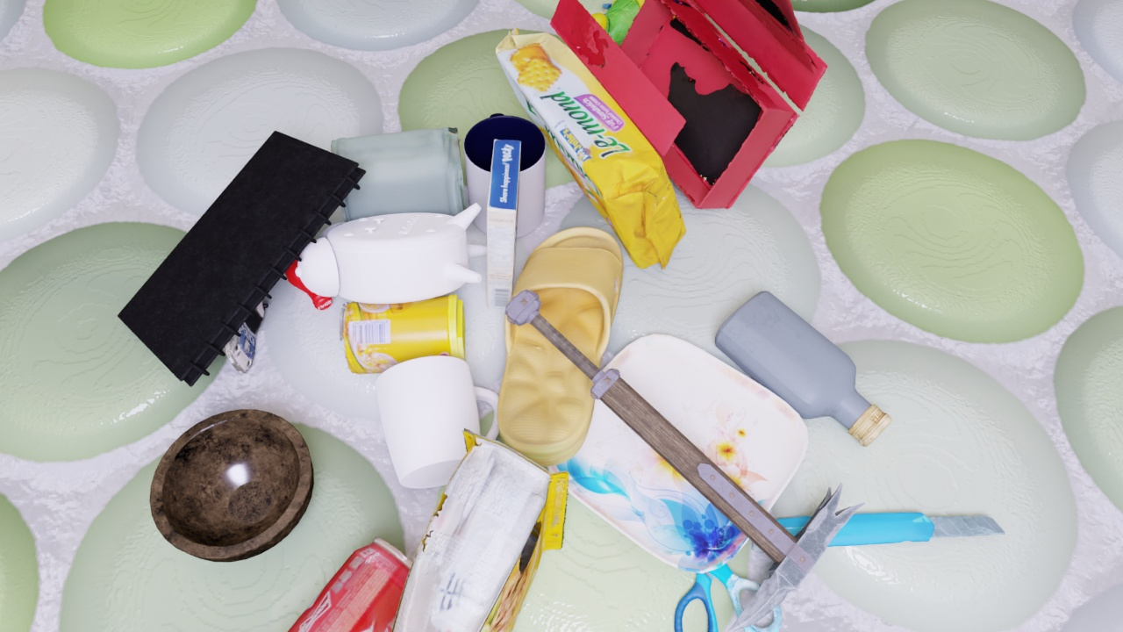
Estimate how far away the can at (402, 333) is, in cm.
72.2
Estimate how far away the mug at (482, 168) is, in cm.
81.4
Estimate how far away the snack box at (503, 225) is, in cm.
73.8
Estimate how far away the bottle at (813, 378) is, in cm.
72.4
